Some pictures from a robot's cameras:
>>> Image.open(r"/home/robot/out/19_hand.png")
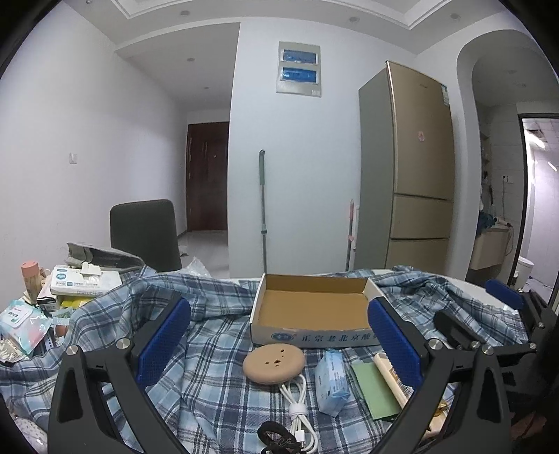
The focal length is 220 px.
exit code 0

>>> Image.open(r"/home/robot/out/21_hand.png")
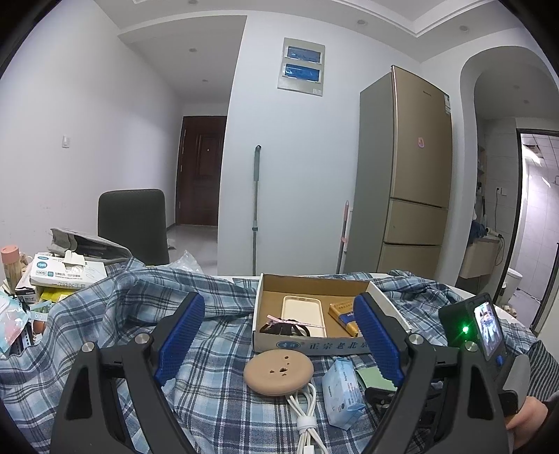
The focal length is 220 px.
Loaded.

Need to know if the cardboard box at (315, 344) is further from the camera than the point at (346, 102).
nope

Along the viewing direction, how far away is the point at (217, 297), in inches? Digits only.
13.3

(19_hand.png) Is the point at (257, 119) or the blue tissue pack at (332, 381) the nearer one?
blue tissue pack at (332, 381)

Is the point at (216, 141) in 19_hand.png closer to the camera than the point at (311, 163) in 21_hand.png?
nope

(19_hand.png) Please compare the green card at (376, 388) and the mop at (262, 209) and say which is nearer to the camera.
green card

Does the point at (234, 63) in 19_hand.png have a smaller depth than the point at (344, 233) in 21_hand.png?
nope

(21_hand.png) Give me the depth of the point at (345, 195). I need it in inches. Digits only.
57.9

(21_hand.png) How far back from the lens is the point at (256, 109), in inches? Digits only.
49.4

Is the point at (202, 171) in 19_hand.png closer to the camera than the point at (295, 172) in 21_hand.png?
nope

